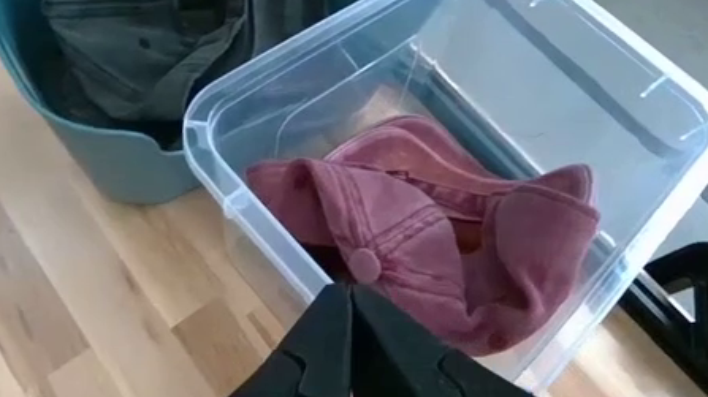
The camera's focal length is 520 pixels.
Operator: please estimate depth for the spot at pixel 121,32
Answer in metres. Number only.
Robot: 0.353
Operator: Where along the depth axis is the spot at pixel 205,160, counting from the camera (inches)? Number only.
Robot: 8.4
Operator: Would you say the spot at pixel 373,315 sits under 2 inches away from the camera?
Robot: no
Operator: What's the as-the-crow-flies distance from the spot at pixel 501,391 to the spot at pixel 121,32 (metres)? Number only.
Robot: 0.372
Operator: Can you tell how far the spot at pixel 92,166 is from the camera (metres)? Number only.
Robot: 0.295
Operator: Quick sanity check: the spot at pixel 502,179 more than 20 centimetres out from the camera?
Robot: yes
